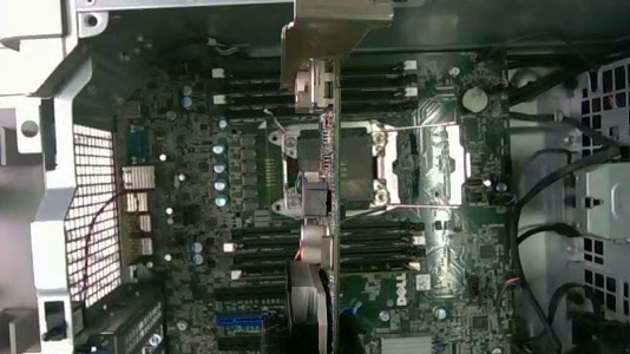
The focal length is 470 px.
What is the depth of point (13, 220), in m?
0.387
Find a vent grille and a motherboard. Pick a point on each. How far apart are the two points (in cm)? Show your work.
Vent grille: pixel (94, 144), depth ≈ 30.2 cm
Motherboard: pixel (217, 144), depth ≈ 36.4 cm
Gap in the image plane ≈ 7.1 cm
Depth gap = 36.4 - 30.2 = 6.2 cm
Straight-line distance = √(gap in the image plane² + depth gap²) = √(7.1² + 6.2²) = 9.4 cm
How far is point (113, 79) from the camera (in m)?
0.283
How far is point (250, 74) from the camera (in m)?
0.366
